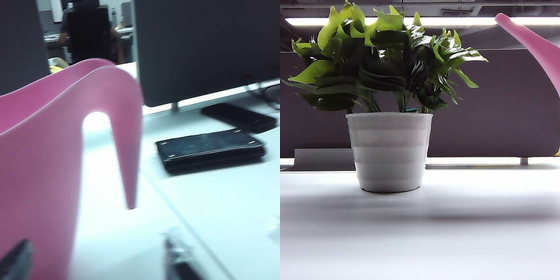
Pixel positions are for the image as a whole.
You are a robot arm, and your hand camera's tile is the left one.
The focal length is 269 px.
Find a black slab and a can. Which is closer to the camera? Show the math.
Black slab: at (239, 117), depth ≈ 59.6 cm
Can: at (2, 174), depth ≈ 18.3 cm
Depths: 18.3 < 59.6
Answer: can
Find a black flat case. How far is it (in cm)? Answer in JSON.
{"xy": [209, 149], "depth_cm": 45.2}
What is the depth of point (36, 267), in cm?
23.8
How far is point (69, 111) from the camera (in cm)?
19.9
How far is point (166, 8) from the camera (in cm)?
60.3
